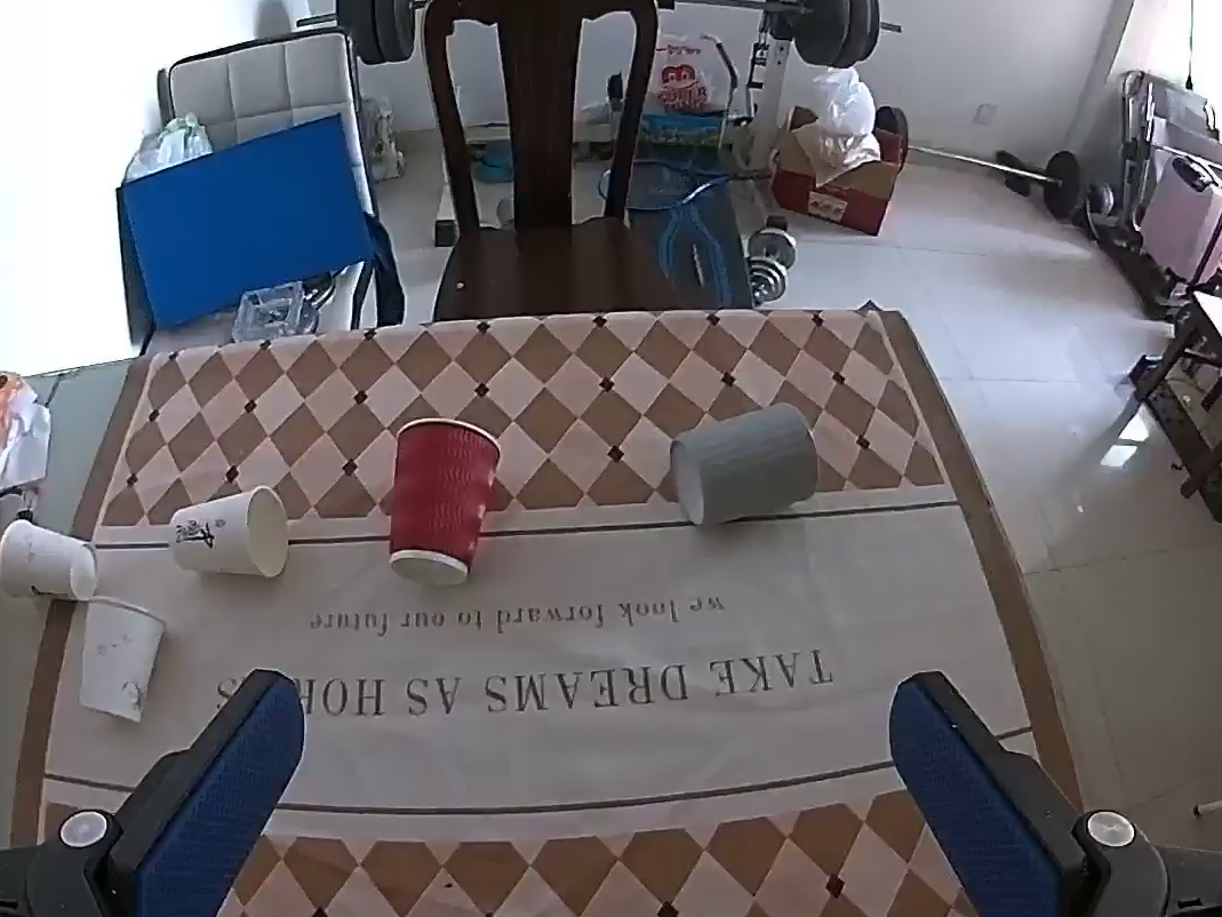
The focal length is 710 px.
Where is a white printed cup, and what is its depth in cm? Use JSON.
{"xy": [121, 639], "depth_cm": 44.7}
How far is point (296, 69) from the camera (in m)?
1.100
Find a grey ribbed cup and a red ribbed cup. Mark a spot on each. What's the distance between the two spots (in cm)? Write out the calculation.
Grey ribbed cup: at (750, 464), depth ~ 54.0 cm
Red ribbed cup: at (445, 469), depth ~ 52.8 cm
Difference across the image ~ 23.4 cm
Depth difference = 54.0 - 52.8 = 1.2 cm
Distance = sqrt(difference across the image**2 + depth difference**2) = sqrt(23.4**2 + 1.2**2) = 23.4 cm
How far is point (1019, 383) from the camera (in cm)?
172.6
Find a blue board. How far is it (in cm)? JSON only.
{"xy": [268, 212], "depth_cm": 111.1}
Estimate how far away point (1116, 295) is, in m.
2.045
